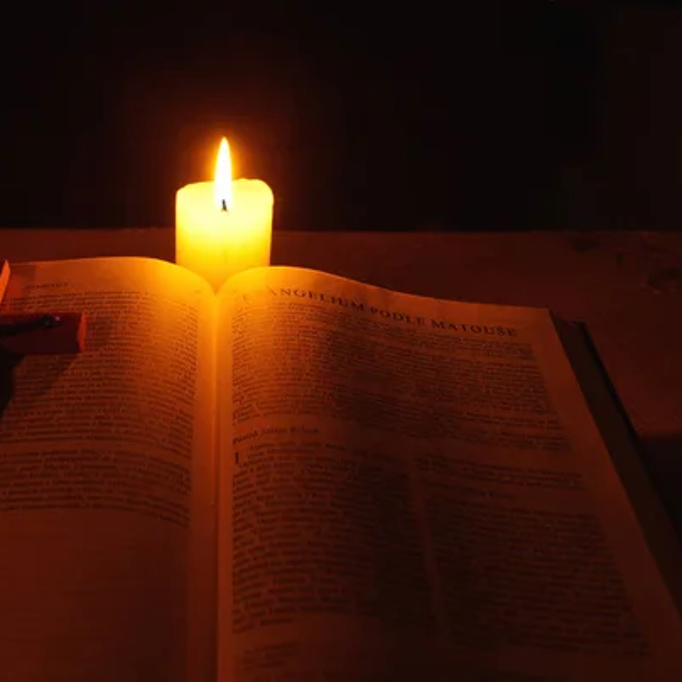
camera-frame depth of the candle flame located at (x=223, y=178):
64.8 centimeters
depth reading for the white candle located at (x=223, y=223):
63.6 centimeters
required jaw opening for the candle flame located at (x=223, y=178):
0.8 centimeters
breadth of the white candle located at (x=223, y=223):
4.5 centimeters
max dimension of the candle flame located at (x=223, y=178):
3.4 centimeters
